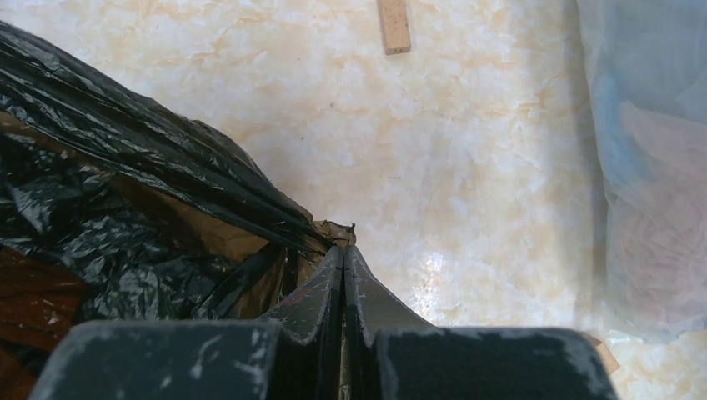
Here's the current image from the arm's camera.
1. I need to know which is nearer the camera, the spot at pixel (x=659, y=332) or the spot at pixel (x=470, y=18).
the spot at pixel (x=659, y=332)
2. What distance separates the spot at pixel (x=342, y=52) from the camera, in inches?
about 15.1 inches
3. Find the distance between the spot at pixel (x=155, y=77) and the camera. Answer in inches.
about 15.0 inches
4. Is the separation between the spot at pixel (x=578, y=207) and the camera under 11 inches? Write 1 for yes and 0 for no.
0
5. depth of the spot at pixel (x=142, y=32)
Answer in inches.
about 15.1 inches
